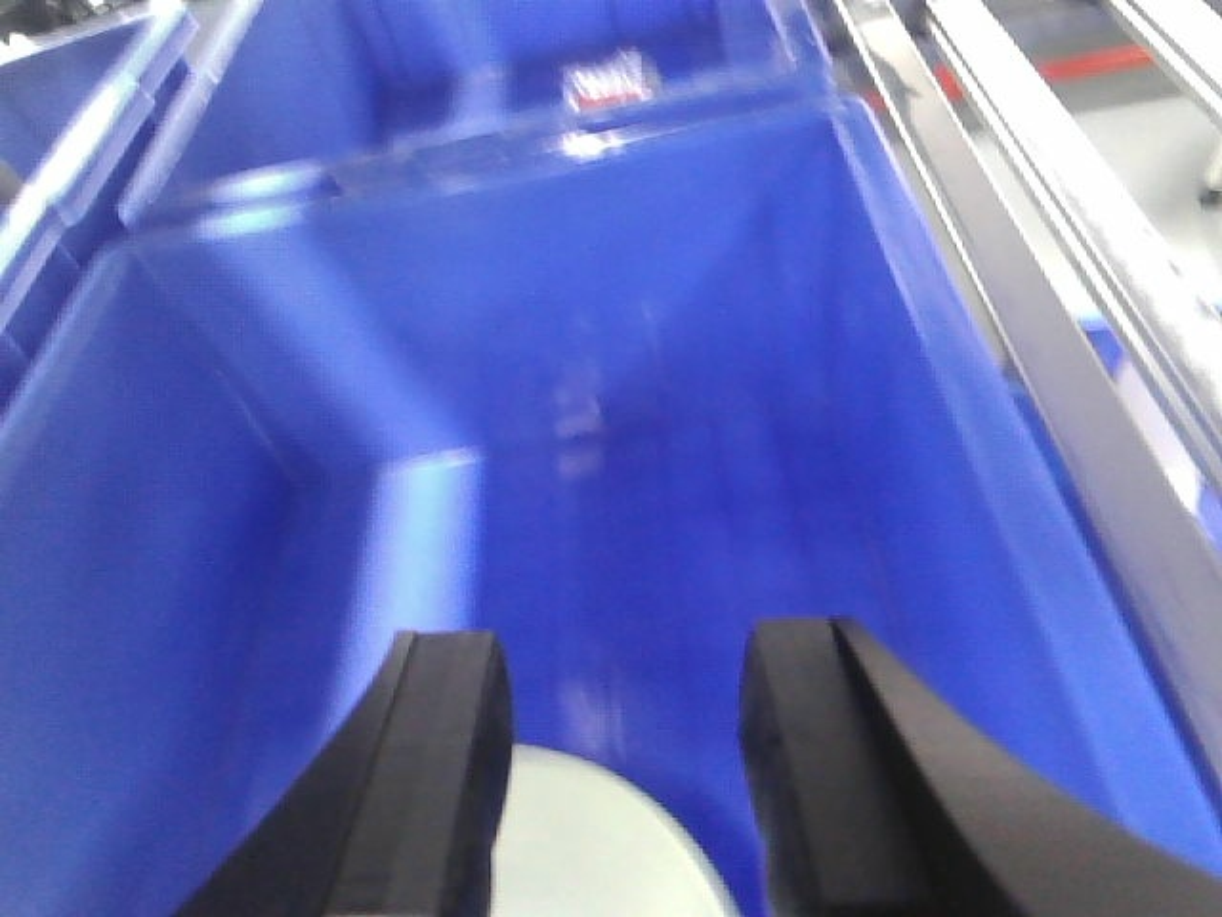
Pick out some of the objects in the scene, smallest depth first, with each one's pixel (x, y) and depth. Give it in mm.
white round object: [575, 837]; 362 mm
metal rail: [1171, 575]; 394 mm
blue plastic bin: [611, 405]; 523 mm
metal rail: [1173, 335]; 532 mm
blue plastic bin: [77, 111]; 633 mm
blue plastic bin: [275, 83]; 635 mm
metal rail: [1184, 37]; 751 mm

